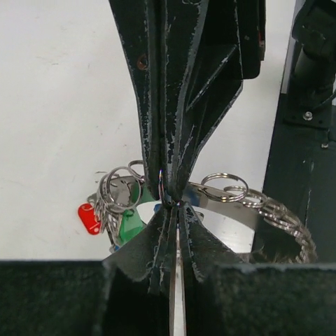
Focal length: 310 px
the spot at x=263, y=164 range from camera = 43 cm
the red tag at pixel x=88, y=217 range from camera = 42 cm
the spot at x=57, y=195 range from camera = 44 cm
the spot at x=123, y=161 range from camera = 46 cm
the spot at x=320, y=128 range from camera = 45 cm
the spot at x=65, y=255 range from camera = 40 cm
